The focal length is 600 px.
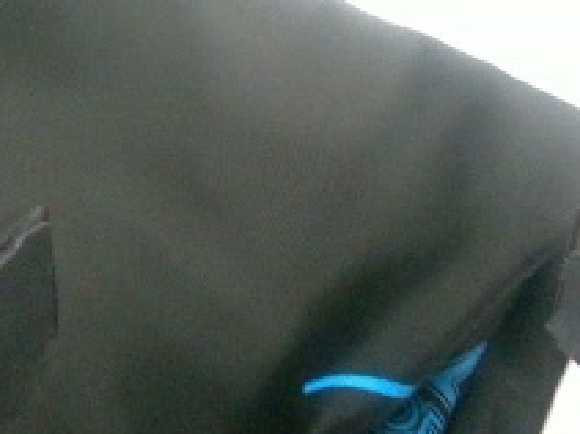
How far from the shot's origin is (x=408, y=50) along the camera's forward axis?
168 mm

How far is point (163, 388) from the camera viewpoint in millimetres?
115

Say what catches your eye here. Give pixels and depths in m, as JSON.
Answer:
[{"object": "garment", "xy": [213, 152], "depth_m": 0.152}]

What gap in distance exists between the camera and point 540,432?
0.404ft

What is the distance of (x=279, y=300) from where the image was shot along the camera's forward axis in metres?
0.12

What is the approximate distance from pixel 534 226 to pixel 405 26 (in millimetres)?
74

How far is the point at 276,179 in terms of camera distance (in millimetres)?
145

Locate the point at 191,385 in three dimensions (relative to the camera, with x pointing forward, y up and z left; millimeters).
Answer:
(115, -33, 19)

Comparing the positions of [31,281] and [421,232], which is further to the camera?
[421,232]

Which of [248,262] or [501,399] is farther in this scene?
[248,262]

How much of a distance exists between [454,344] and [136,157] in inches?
3.55

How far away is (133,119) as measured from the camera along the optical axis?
160 millimetres

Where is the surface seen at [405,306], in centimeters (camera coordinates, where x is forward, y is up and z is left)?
(12.3, -1.8, -2.3)

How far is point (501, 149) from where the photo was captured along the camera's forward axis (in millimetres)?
148

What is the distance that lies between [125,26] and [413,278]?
0.11 m

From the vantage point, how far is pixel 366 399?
10.9 centimetres

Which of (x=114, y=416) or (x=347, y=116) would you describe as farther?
(x=347, y=116)
